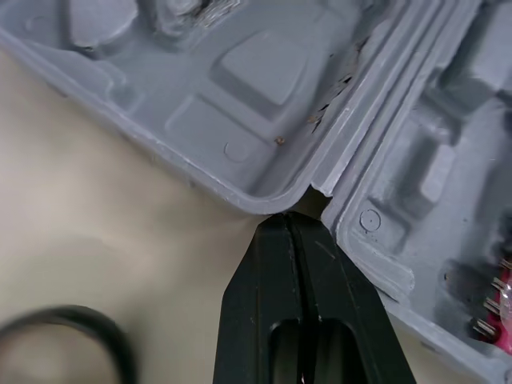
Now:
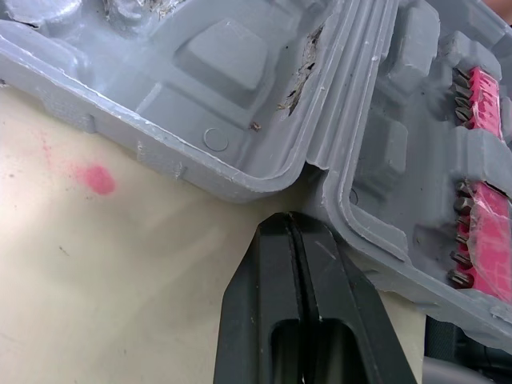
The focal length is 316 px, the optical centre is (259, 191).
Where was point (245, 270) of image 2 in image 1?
on the gripper
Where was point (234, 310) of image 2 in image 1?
on the gripper
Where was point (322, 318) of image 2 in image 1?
on the gripper
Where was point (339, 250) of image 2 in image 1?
on the gripper
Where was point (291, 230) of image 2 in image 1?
on the gripper
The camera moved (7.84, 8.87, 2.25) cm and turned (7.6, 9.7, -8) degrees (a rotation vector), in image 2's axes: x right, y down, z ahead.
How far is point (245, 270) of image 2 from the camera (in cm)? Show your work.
In image 1: it moves with the camera, so can't triangulate
Estimated depth ≈ 6.9 cm
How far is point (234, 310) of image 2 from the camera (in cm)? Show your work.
In image 1: it moves with the camera, so can't triangulate
Estimated depth ≈ 6.1 cm
